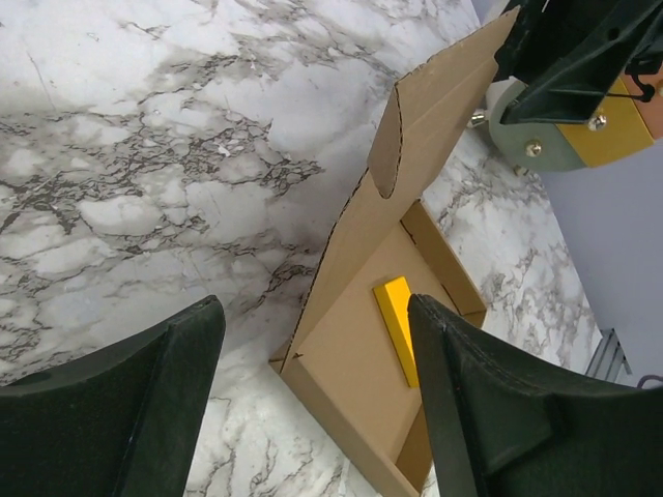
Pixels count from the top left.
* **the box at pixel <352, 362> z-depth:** 29.9 cm
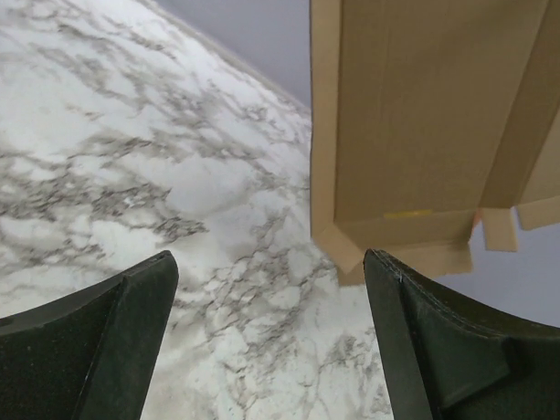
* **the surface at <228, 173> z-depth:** 46.1 cm
